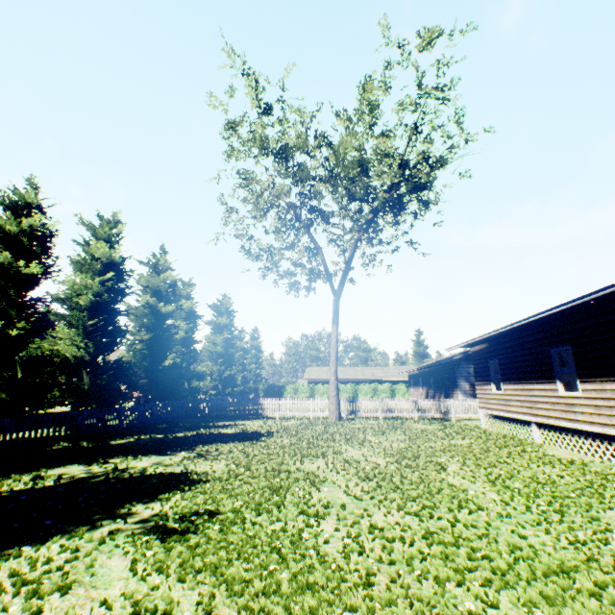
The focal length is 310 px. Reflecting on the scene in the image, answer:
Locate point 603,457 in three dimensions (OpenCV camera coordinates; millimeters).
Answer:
(8669, 4398, 8992)

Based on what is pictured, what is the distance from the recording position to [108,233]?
59.1 ft

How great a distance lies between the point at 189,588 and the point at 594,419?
11.5 meters

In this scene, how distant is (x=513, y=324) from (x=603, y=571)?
8.79m

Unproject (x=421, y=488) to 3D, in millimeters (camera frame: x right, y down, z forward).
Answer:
(2462, 3916, 6648)

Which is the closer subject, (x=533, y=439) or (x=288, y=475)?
(x=288, y=475)

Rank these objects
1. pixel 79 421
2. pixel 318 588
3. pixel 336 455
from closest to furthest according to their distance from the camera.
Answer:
pixel 318 588
pixel 336 455
pixel 79 421

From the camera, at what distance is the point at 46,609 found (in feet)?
10.1

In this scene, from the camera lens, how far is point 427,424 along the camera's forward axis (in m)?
18.4

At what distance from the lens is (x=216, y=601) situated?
10.5 feet

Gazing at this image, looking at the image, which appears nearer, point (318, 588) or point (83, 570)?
point (318, 588)

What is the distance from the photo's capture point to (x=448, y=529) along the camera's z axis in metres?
4.80

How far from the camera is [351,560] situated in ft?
13.0

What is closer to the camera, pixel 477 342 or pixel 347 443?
pixel 347 443

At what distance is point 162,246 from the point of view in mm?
23250

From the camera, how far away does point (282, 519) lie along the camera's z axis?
5.09 metres

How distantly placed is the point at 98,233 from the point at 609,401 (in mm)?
23566

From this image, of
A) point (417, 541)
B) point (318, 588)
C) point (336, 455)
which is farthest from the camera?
point (336, 455)

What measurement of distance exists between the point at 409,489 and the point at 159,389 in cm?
1779

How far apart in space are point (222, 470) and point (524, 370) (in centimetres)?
1223

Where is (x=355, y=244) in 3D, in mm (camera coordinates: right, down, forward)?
(3538, -4682, 22875)

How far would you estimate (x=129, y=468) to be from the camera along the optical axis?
8266mm

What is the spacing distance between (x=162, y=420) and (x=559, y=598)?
20.3 m
